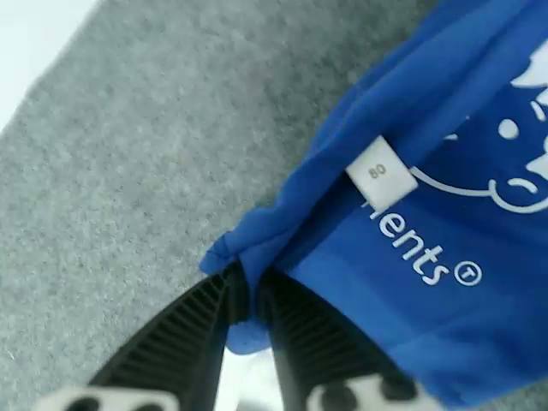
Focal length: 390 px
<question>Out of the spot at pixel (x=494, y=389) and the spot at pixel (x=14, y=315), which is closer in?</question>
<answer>spot at pixel (x=494, y=389)</answer>
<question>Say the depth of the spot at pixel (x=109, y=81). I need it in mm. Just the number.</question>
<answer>272</answer>
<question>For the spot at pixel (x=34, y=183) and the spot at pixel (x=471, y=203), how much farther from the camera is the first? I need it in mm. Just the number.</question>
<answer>119</answer>
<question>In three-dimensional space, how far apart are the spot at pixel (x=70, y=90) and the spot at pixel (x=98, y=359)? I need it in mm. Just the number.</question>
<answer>198</answer>
